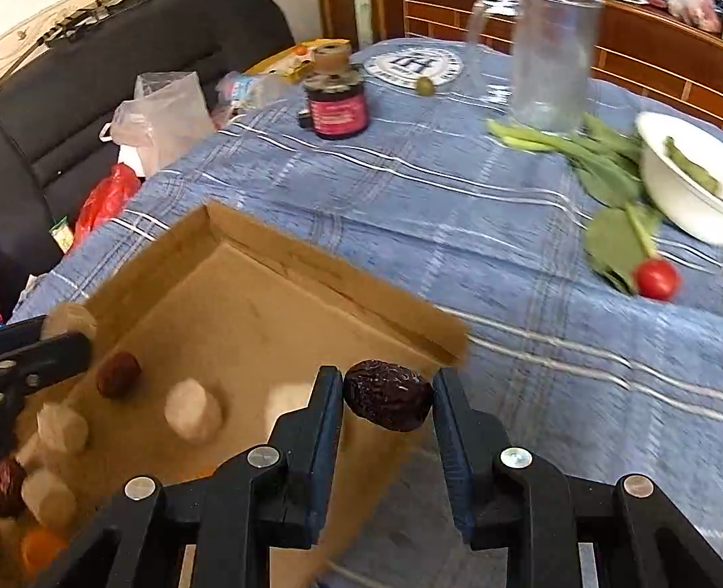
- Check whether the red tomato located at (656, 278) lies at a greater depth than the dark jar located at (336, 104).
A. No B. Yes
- A. No
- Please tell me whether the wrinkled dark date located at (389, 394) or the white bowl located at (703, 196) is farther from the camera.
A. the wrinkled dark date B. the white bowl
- B. the white bowl
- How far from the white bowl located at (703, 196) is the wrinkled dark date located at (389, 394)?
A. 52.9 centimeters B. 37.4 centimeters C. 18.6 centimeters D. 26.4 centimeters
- D. 26.4 centimeters
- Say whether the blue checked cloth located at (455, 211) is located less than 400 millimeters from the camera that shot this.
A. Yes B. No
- A. Yes
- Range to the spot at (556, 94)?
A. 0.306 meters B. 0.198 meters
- A. 0.306 meters
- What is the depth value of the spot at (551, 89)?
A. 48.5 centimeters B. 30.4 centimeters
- B. 30.4 centimeters
